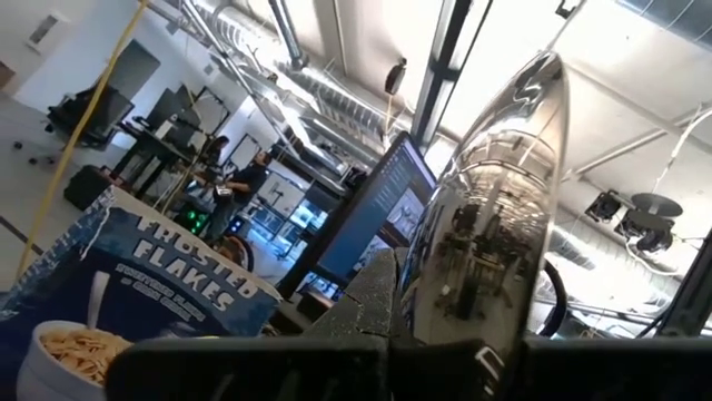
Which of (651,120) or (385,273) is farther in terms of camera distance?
(651,120)

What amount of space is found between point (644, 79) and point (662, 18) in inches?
42.18

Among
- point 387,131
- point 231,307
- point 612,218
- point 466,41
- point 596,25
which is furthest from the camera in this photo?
point 387,131

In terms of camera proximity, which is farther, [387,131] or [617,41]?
[387,131]

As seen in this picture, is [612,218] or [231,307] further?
[612,218]

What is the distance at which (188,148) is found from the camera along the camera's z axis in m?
3.98

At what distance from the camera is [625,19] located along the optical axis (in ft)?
6.89

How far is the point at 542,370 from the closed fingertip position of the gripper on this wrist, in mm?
76

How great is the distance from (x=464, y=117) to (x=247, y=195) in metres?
2.81

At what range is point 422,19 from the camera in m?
3.01

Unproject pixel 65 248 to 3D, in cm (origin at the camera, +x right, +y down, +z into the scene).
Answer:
(-26.6, 4.1, 32.2)

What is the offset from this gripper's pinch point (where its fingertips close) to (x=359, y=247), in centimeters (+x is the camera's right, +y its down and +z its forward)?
(-0.8, 9.6, 83.5)

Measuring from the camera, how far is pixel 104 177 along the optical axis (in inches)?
129.91

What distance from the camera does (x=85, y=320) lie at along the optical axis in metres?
0.33

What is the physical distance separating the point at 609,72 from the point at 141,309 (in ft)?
10.03

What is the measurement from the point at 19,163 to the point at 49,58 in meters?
2.27

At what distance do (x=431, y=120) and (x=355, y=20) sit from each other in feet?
5.08

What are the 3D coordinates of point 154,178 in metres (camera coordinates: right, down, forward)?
(-2.294, -0.282, 4.007)

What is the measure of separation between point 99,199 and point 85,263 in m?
0.06

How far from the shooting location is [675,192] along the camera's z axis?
9.549ft

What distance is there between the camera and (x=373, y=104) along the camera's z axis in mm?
4400

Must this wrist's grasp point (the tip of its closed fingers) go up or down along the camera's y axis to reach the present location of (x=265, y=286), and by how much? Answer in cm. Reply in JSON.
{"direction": "down", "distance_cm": 7.1}

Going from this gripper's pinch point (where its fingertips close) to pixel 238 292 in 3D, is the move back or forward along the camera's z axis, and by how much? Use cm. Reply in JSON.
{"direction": "forward", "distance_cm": 27.0}

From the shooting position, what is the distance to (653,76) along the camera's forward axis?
2.31m

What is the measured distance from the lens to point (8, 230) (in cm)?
228.1

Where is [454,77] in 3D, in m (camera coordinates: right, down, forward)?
(0.562, -0.744, 2.111)

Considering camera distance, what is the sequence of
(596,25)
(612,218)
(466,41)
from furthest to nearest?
(612,218)
(596,25)
(466,41)
